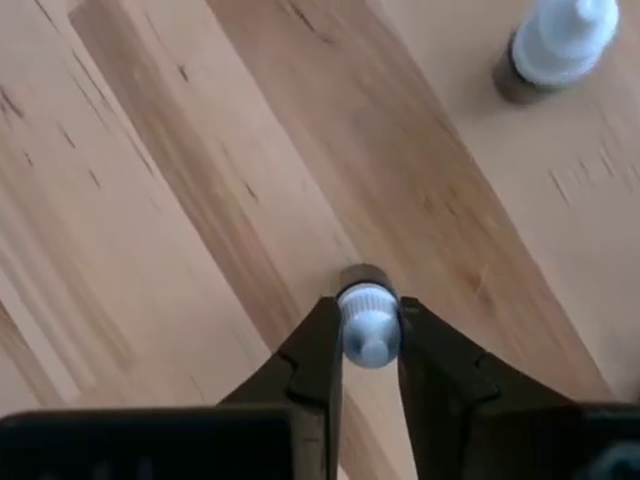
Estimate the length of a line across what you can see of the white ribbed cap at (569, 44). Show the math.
True size ≈ 1.9 cm
Edge pixels: (514, 44), (608, 44)
Apparent size = 608 − 514 = 94 px
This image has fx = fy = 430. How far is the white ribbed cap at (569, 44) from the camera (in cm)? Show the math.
Depth = focal length × true size ÷ apparent size = 430 × 1.9 ÷ 94 = 8.7 cm
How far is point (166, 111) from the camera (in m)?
0.143
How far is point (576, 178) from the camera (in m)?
0.122
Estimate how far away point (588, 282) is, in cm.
12.5
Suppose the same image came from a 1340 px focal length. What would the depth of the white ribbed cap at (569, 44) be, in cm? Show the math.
Depth = focal length × true size ÷ apparent size = 1340 × 1.9 ÷ 94 = 27.1 cm
